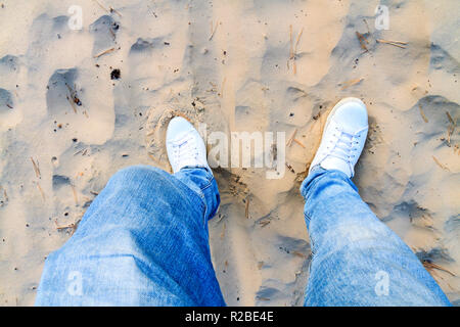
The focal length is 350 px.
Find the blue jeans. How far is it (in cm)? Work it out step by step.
Location: (177, 248)
Edges: (54, 251), (416, 258)
Size in the image = sqrt((416 - 54)^2 + (258 - 251)^2) = 362 px
True size: about 75.9 cm
Depth = focal length * true size / size in the image = 350 * 75.9 / 362 = 73.4 cm
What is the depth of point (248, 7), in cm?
105.9
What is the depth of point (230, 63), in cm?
107.6
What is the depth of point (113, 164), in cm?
110.6
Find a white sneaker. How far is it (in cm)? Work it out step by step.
Location: (342, 137)
Edges: (332, 169), (356, 98)
Size in the image = sqrt((356 - 332)^2 + (169 - 98)^2) = 75 px
True size: about 22.9 cm
Depth = focal length * true size / size in the image = 350 * 22.9 / 75 = 106.9 cm
